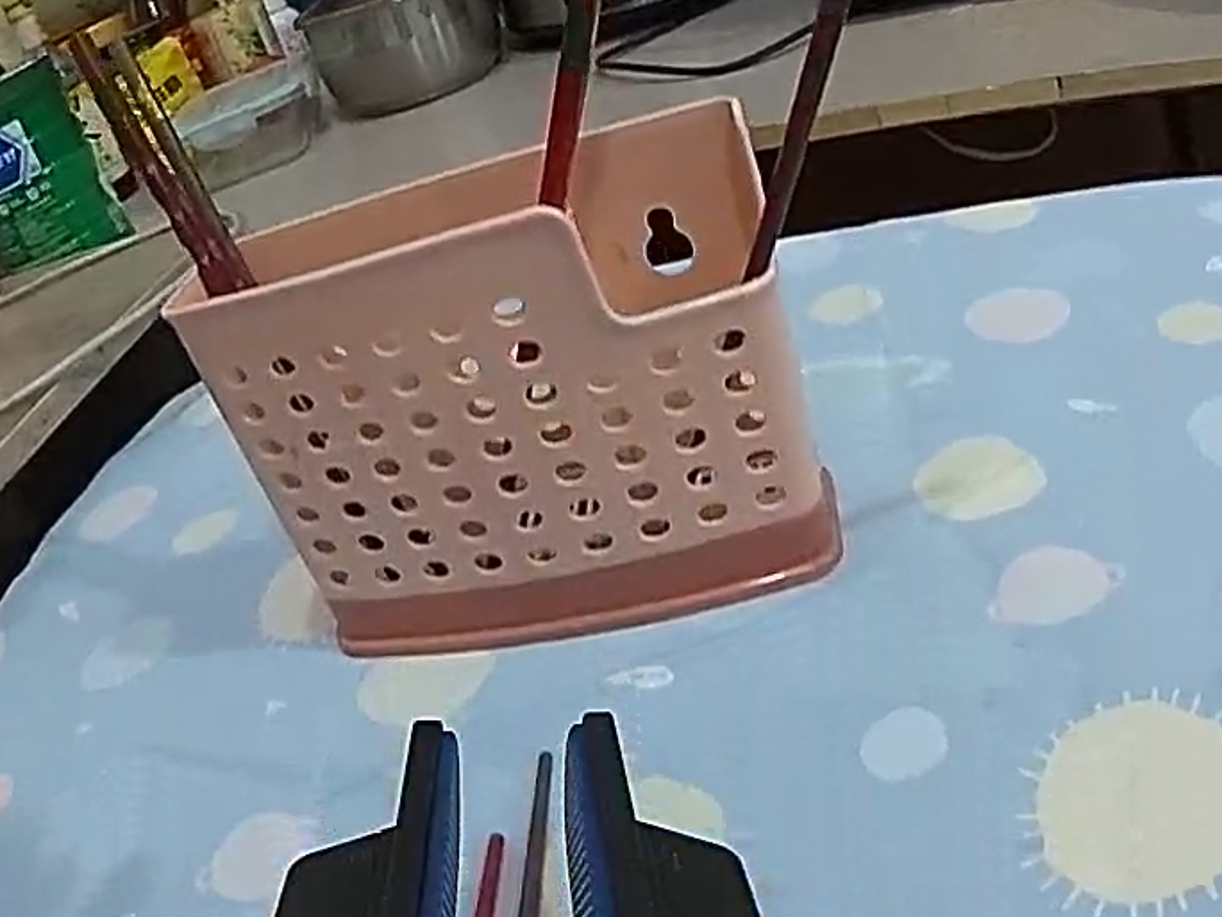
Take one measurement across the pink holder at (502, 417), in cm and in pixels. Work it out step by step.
Actual span ≈ 16.0 cm
Edge pixels: (443, 173), (570, 633)
Span in pixels = √((570 − 443)² + (633 − 173)²) = 477 px
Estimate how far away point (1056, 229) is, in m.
0.49
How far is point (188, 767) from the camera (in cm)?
38.2
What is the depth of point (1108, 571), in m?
0.30
